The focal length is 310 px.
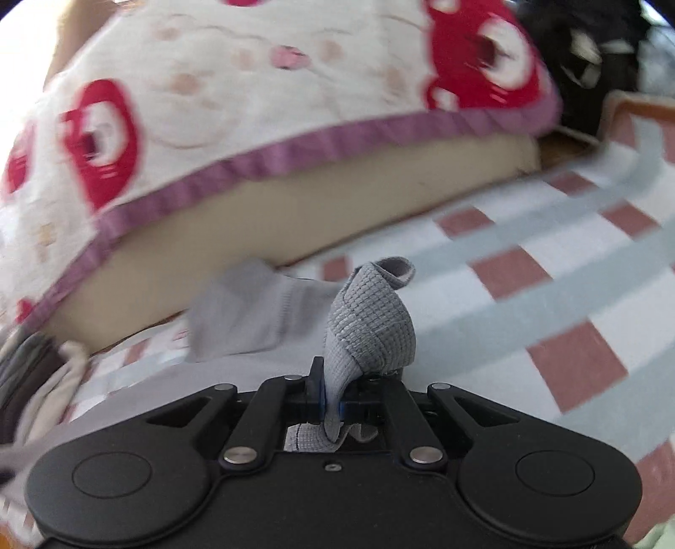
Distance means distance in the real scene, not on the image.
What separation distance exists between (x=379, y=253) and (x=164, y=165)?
0.358 m

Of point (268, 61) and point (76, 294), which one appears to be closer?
point (268, 61)

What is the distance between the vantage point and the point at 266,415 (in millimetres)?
74

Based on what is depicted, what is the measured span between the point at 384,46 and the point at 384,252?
0.302 m

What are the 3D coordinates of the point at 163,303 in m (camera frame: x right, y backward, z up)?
(-0.329, -0.565, -0.014)

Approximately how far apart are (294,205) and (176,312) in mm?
325

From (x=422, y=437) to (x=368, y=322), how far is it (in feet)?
0.161

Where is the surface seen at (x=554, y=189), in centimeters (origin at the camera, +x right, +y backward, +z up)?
(34.9, -37.9, 16.6)

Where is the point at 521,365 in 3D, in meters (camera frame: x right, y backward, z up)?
(0.159, -0.222, -0.057)

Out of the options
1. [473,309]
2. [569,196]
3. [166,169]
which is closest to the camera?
[473,309]

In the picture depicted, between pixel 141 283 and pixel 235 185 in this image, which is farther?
pixel 141 283

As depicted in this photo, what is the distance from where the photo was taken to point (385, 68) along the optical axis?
1.135 feet

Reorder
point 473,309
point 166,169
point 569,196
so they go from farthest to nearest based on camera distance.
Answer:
point 166,169, point 569,196, point 473,309

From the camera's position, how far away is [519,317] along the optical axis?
25.8cm

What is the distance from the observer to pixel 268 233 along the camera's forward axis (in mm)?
500

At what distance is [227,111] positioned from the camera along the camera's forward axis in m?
0.377

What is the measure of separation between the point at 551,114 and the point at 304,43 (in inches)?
15.00

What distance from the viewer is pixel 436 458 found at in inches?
2.22

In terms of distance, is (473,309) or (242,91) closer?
(473,309)

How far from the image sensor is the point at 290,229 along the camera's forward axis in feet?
1.636

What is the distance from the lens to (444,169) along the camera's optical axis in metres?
0.450

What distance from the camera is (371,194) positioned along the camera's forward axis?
0.470 m

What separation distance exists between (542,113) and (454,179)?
193 millimetres
